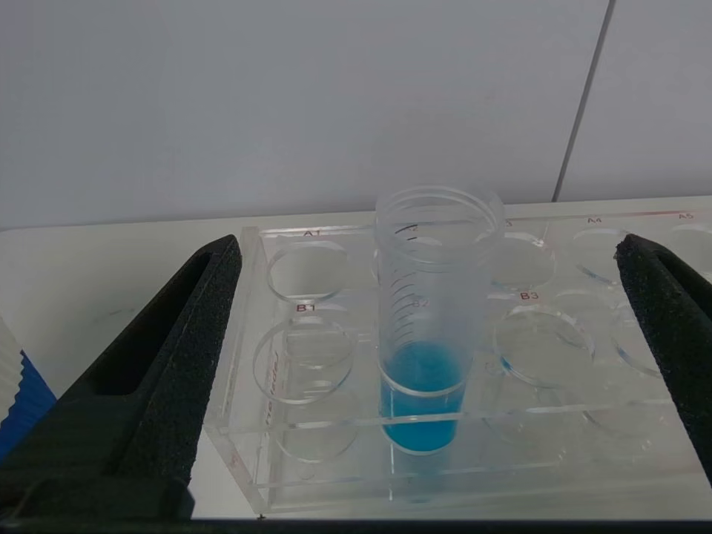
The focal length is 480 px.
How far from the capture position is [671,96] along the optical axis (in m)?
0.266

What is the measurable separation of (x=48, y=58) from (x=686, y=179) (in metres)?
0.386

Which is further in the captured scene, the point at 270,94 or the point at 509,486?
the point at 270,94

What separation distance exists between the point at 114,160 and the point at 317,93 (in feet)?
0.415

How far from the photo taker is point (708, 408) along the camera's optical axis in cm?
8.0

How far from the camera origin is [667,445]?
0.640 feet

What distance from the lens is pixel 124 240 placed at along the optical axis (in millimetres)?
313

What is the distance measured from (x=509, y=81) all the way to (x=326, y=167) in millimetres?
117

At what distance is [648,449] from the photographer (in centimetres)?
19.5

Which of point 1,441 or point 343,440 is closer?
point 1,441

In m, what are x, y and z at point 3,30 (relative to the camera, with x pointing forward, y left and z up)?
(0.234, 0.164, 0.111)

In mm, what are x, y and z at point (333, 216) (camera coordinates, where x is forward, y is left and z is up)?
(316, 14, 33)

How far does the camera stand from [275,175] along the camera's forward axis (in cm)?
29.7

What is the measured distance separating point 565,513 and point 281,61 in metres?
0.245

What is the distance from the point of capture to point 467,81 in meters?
0.257

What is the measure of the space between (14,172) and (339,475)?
0.256 metres

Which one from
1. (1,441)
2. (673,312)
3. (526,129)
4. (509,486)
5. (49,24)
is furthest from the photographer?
(526,129)

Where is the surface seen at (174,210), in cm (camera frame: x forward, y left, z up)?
(31.4, 11.5, 3.6)

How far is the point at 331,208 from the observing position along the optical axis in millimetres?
315

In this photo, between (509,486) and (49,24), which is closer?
(509,486)

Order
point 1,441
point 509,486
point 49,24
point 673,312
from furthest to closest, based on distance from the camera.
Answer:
point 49,24 → point 509,486 → point 1,441 → point 673,312

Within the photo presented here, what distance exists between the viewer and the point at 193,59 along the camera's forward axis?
0.246 metres

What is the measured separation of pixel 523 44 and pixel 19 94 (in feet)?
0.861
